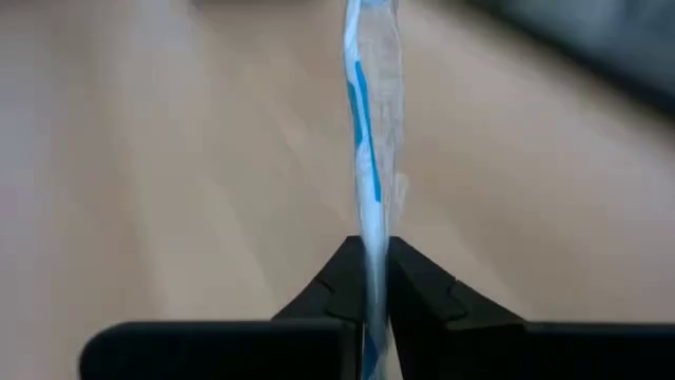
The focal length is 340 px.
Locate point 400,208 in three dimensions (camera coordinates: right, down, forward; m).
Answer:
(0.033, 0.009, 0.181)

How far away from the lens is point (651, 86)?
211mm

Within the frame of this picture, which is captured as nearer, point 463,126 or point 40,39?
point 463,126

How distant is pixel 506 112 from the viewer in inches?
8.84

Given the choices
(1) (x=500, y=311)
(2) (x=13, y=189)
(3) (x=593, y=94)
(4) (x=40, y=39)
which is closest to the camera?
(1) (x=500, y=311)

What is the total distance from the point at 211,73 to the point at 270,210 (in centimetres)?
15.0

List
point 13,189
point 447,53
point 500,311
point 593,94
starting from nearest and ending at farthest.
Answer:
point 500,311
point 13,189
point 593,94
point 447,53

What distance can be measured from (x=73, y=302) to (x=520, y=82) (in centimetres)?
30.0

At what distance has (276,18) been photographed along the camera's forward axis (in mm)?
322

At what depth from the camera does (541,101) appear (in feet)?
0.752

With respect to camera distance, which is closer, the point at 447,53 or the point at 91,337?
the point at 91,337

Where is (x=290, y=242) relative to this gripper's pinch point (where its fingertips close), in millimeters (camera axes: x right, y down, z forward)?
(-35, 7, 62)

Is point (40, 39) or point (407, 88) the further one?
point (40, 39)

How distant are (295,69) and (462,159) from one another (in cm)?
14.9

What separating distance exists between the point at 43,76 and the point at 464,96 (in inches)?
13.23

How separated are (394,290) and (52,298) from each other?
0.168 m

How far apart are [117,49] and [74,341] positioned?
260mm

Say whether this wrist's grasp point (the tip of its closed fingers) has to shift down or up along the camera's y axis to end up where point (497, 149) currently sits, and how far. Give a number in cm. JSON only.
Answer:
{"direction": "up", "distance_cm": 4.4}

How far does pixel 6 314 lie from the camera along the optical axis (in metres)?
0.154

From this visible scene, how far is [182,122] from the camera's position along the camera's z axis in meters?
0.232

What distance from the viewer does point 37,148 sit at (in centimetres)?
22.2

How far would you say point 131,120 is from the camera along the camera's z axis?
0.236m

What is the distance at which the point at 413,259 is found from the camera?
8.6 cm

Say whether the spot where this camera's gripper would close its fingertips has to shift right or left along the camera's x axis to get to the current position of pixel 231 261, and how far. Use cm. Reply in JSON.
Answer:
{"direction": "left", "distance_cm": 6.4}

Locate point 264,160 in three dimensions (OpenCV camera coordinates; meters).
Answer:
(-0.046, -0.018, 0.207)

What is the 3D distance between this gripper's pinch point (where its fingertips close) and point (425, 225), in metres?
0.073

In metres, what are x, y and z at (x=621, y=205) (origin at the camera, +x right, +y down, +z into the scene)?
(0.149, 0.008, 0.176)
